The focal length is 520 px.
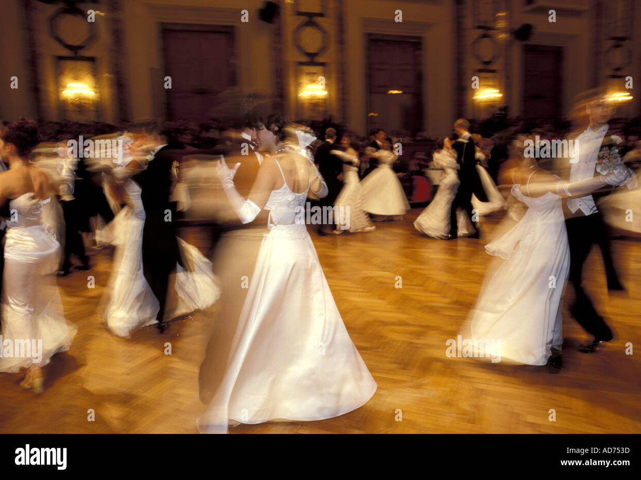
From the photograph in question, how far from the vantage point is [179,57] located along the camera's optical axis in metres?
9.56

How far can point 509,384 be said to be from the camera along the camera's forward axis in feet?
8.22

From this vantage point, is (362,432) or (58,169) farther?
(58,169)

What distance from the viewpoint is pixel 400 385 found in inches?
99.4

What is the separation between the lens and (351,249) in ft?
18.3

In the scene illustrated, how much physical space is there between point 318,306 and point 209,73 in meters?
8.48

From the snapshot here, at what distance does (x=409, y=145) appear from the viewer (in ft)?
33.0

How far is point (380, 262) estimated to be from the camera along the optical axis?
4.99 meters

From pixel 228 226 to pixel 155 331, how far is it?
1.27 meters

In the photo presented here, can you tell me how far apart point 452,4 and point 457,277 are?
27.8 feet

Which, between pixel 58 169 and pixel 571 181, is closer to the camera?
pixel 571 181

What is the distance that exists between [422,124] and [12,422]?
10.0 meters

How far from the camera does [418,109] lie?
11.1 metres

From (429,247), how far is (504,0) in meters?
8.00

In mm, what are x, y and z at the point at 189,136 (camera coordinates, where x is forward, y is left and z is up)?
(8813, 2212, 1748)

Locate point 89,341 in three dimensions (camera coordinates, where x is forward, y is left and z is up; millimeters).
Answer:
(3204, 1419, -626)

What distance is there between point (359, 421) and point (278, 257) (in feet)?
2.53

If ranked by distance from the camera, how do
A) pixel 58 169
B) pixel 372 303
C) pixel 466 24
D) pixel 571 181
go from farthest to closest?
1. pixel 466 24
2. pixel 58 169
3. pixel 372 303
4. pixel 571 181

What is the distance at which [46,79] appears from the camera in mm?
8594

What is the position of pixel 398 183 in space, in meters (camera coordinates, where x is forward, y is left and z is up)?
(7.25, -1.09, 0.79)

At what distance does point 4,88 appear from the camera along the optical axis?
8432 mm

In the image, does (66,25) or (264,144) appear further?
(66,25)

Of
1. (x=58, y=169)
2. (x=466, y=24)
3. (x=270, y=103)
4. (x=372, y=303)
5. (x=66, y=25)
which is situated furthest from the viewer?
(x=466, y=24)
